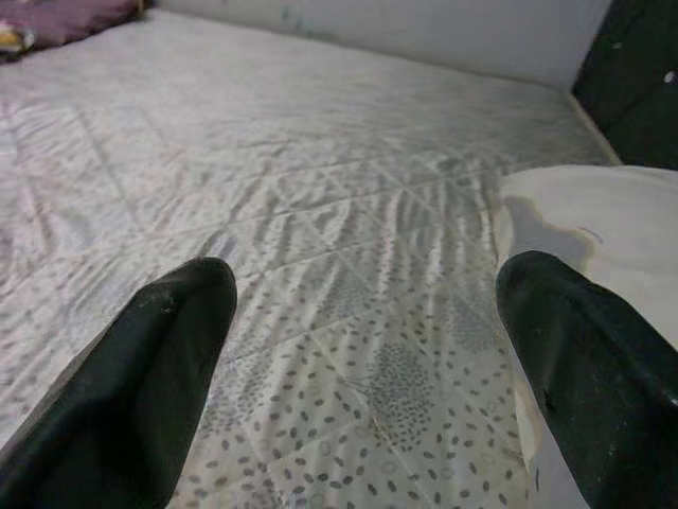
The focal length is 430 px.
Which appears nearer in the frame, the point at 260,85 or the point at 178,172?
the point at 178,172

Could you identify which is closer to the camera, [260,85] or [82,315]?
[82,315]

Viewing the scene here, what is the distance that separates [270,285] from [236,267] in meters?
0.047

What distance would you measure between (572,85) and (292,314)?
3.755 ft

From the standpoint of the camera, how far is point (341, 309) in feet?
1.535

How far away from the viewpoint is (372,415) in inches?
14.85

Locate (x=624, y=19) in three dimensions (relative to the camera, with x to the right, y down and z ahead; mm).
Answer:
(650, -537, 989)

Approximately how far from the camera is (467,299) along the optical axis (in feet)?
1.681

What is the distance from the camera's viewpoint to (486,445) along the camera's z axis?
376 mm

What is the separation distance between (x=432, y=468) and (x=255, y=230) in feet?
1.107

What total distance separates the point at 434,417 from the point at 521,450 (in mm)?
76

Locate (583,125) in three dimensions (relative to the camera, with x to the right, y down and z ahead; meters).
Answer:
(0.564, -0.299, 1.003)

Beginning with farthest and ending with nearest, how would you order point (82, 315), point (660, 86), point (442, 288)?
point (660, 86), point (442, 288), point (82, 315)

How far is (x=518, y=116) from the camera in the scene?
1.000m

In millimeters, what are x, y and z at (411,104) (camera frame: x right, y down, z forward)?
(157, -334, 966)

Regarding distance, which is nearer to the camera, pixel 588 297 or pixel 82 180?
pixel 588 297

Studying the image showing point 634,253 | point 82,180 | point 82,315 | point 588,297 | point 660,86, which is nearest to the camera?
point 588,297

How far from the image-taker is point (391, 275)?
0.522 meters

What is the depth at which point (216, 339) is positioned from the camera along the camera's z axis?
93 mm

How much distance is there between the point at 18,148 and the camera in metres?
0.625

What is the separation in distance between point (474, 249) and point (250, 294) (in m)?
0.309

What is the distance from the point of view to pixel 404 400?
395 mm

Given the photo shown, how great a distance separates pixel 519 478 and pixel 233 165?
0.544m
